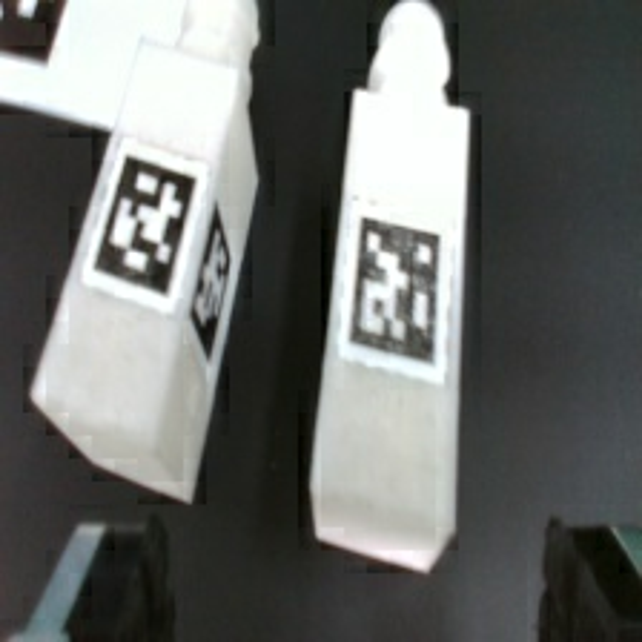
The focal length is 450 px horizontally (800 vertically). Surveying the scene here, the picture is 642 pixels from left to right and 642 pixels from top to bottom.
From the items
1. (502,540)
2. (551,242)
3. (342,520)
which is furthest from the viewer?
(551,242)

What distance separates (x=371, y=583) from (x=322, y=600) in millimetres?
13

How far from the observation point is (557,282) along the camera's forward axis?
139mm

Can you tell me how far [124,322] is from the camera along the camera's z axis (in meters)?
0.105

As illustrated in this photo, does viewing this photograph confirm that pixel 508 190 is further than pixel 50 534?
Yes

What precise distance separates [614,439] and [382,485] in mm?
78

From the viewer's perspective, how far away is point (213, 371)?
128 mm

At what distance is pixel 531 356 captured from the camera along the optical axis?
0.134m

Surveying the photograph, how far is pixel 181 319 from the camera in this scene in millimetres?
105

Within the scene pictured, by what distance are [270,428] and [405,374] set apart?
0.154 feet

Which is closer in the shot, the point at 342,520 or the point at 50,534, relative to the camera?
the point at 342,520

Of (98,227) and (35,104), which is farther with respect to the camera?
(35,104)

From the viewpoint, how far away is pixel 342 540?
0.370 feet

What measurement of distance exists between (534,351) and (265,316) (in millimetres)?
80

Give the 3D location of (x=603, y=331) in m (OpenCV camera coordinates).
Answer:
(0.083, 0.003, 0.135)

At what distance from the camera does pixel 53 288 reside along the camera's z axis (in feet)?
0.464

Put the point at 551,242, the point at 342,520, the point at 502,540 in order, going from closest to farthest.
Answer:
the point at 342,520 → the point at 502,540 → the point at 551,242

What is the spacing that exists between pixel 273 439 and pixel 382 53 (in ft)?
0.226

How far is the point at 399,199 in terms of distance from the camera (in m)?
0.109

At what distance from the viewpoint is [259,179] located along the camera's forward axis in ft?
0.493

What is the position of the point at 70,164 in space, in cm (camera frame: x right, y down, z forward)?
(-8.6, -2.9, 15.2)

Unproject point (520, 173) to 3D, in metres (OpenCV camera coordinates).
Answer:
(0.064, -0.026, 0.149)

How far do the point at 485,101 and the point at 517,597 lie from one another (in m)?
0.091
